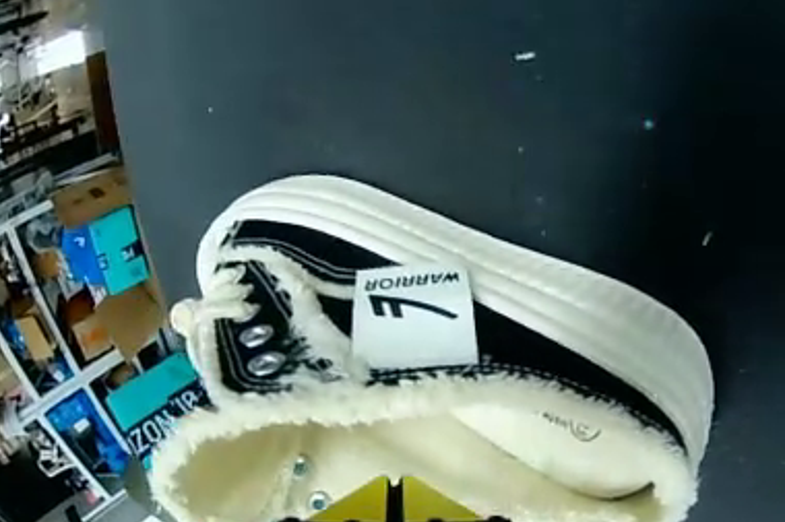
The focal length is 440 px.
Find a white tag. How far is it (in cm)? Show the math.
Location: (412, 320)
Endpoints: (351, 320), (471, 313)
Apparent size = √((471 − 351)² + (320 − 313)²) = 120 px
Real size ≈ 3.4 cm
Depth = focal length × real size ÷ apparent size = 440 × 3.4 ÷ 120 = 12.5 cm
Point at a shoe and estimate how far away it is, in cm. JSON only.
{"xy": [573, 465], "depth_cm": 12.7}
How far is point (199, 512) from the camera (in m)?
0.128
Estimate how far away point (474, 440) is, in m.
0.152
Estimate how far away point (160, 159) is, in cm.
34.1
